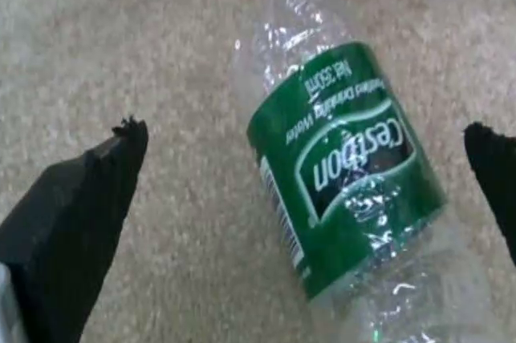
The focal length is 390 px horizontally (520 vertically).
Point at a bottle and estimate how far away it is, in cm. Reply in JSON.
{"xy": [394, 282], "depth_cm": 11.9}
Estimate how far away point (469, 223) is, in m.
0.185
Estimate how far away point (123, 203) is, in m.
0.108
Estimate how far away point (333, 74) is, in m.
0.137
